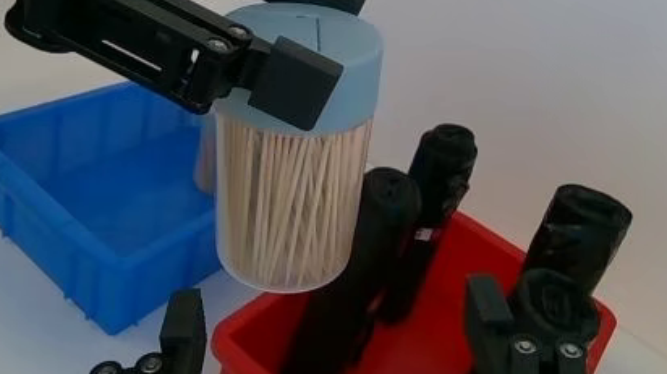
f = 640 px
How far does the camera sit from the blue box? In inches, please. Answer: ~21 inches
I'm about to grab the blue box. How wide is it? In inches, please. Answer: ~6 inches
